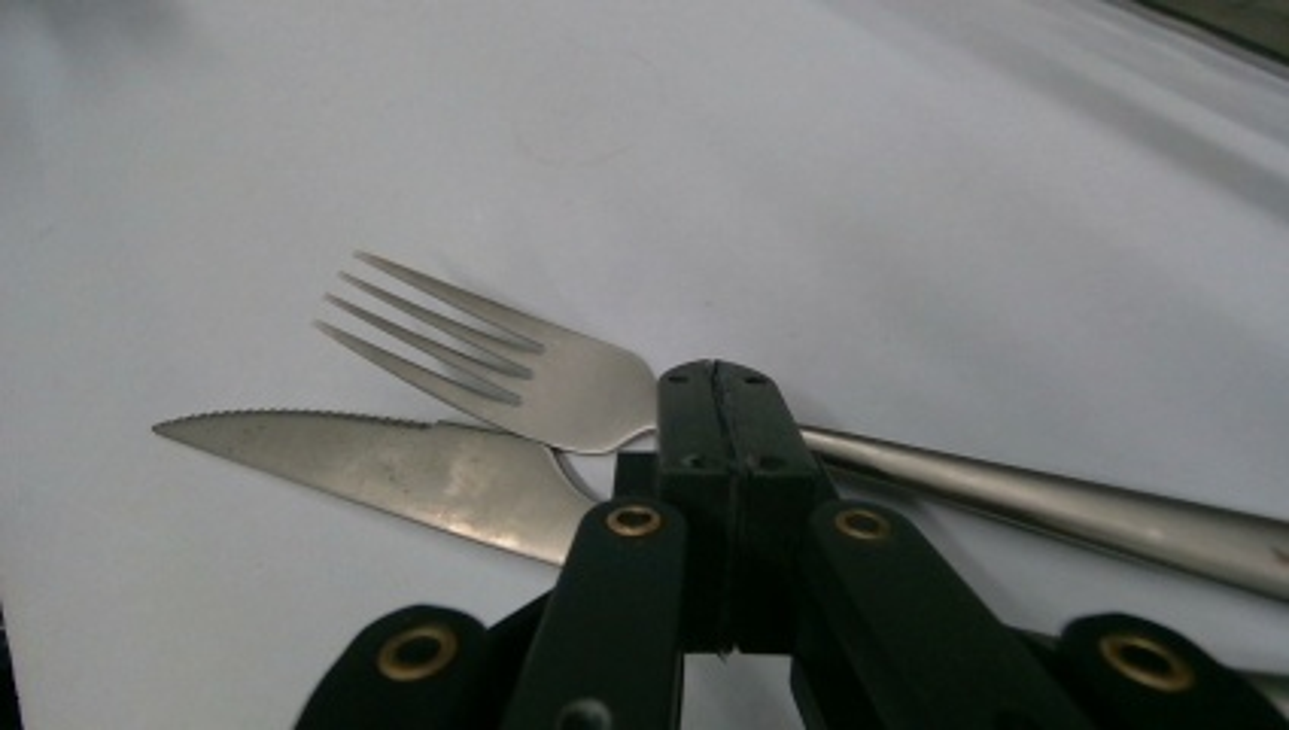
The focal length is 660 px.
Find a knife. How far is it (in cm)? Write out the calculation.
Pixel: (475, 482)
Opposite edges: (361, 504), (388, 420)
Span in the image = √((388 − 361)² + (504 − 420)²) = 88 px
Physical span ≈ 1.7 cm
Depth = focal length × physical span ÷ span in the image = 660 × 1.7 ÷ 88 = 12.8 cm
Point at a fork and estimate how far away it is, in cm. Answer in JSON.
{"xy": [551, 384], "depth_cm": 13.0}
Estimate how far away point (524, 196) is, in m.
0.155
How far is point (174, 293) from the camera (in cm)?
16.8
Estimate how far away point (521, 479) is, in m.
0.122
